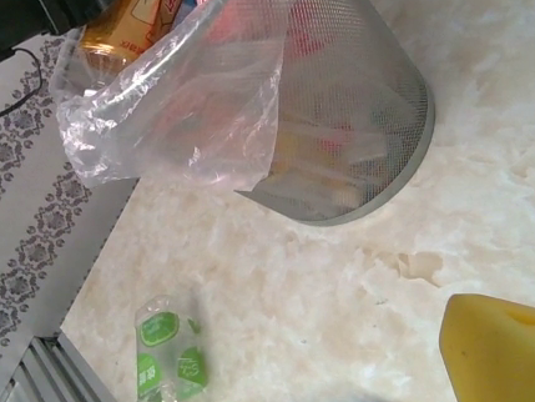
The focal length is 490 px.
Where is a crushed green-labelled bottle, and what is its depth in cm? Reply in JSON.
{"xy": [172, 366], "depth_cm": 49.4}
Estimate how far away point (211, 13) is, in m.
0.29
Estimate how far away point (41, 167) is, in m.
0.81
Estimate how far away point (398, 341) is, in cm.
39.2
